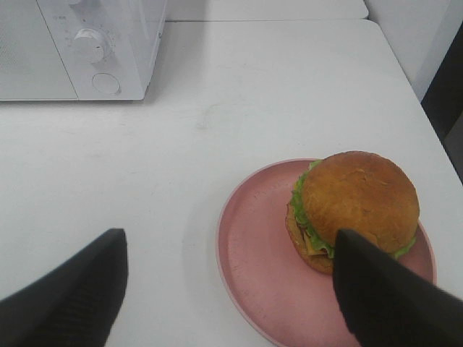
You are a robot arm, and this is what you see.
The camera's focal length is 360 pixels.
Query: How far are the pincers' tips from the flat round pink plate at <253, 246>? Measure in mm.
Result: Approximately 271 mm
